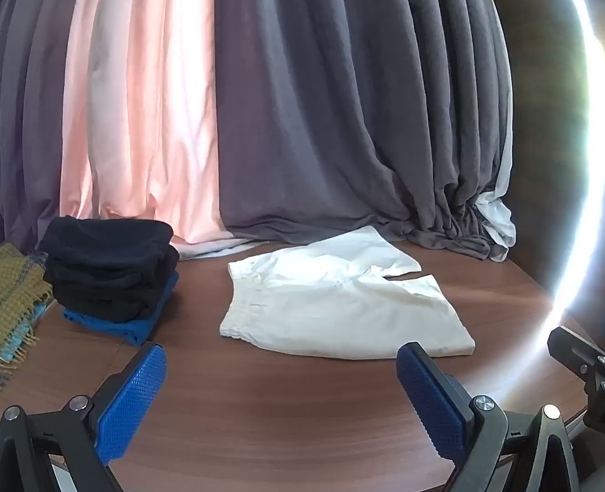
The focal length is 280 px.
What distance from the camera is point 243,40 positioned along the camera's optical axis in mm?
484

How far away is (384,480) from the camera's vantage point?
20.5 centimetres

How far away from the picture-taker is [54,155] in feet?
1.61

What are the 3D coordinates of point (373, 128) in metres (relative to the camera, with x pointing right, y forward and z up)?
(0.177, 0.628, 0.285)

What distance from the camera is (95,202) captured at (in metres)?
0.54

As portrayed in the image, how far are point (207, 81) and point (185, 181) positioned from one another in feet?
0.81

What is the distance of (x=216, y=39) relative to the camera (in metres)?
0.50

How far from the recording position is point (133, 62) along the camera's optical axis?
0.45 m

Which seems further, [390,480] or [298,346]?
[298,346]

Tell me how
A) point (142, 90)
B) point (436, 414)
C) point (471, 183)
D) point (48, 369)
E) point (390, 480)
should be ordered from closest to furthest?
point (436, 414), point (390, 480), point (48, 369), point (142, 90), point (471, 183)

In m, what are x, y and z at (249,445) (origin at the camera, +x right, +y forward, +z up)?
(-0.054, 0.248, -0.220)

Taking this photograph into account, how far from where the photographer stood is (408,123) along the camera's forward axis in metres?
0.56

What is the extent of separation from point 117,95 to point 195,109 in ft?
0.61

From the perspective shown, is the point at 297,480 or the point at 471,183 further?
the point at 471,183

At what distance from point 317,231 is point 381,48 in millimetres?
497

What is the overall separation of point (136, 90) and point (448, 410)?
717 mm

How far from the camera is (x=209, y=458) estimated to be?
228 mm

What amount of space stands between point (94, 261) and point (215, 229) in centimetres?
36.5

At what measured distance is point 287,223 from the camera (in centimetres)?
72.4

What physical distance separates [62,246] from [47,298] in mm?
250

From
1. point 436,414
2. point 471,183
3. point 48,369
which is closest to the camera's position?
point 436,414

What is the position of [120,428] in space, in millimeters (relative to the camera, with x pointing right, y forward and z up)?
(-54, 58, -55)

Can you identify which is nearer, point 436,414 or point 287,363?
point 436,414
